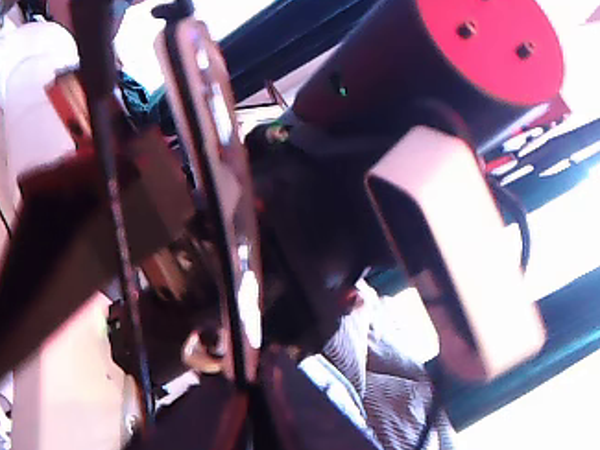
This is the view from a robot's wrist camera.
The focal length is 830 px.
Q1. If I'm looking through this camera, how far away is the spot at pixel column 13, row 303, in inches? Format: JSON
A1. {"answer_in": 8.8}

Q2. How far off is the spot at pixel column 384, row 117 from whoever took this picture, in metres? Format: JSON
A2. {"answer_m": 0.277}

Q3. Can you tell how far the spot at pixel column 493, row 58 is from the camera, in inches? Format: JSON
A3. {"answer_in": 10.3}

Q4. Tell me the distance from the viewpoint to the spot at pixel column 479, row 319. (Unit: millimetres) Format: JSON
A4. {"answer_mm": 229}

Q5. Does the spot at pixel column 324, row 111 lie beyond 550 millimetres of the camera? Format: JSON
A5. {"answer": false}

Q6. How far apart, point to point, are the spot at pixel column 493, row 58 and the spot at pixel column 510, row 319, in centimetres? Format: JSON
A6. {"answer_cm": 8.2}

